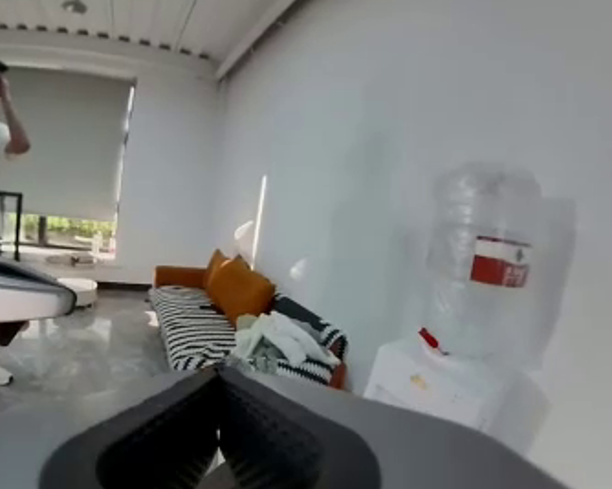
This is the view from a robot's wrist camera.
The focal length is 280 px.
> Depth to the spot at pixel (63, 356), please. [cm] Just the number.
124.8
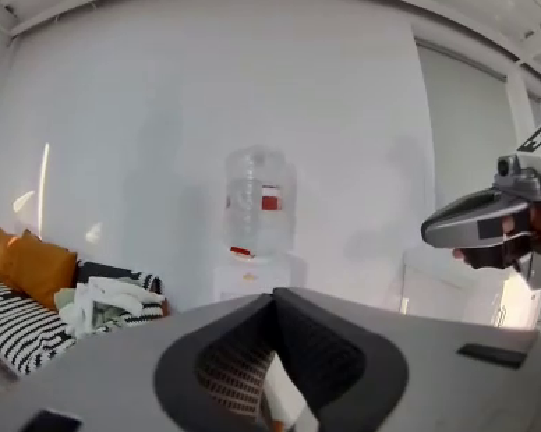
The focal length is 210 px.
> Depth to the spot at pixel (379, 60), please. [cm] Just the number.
107.2
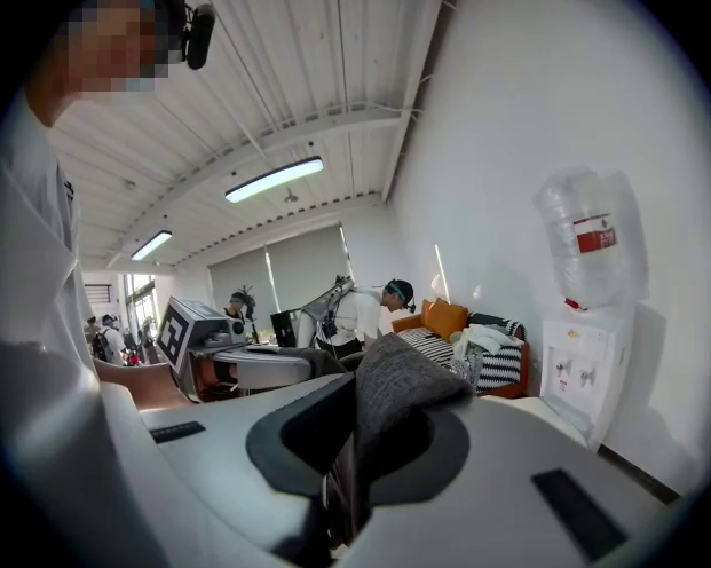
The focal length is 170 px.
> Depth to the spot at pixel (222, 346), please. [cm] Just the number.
16.5
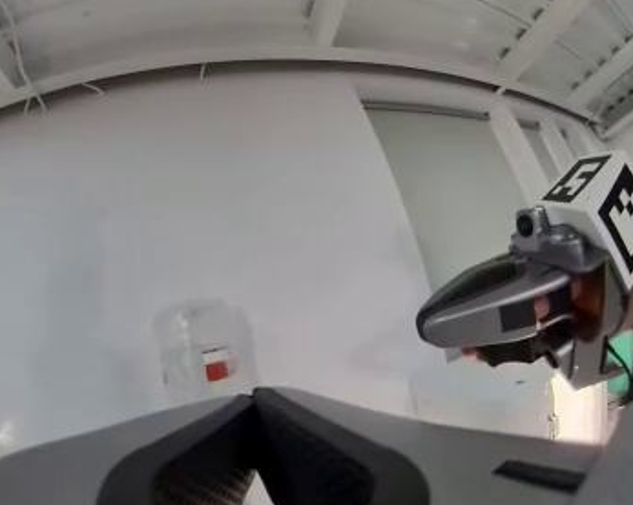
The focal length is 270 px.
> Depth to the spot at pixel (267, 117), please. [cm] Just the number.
141.0
